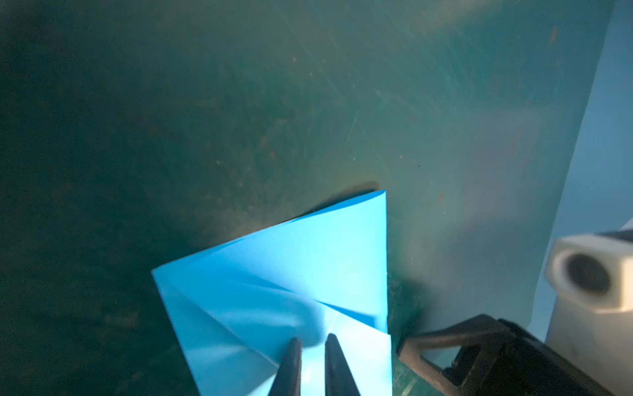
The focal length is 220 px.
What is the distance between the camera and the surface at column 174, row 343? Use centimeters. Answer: ~6.8 cm.
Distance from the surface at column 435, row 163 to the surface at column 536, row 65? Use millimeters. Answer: ~168 mm.
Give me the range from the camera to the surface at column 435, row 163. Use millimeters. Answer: ~133 mm.
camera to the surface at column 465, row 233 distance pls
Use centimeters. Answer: ~17.9 cm.
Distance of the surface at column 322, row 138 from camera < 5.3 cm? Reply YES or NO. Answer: NO.
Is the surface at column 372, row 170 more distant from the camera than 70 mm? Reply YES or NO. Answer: YES.
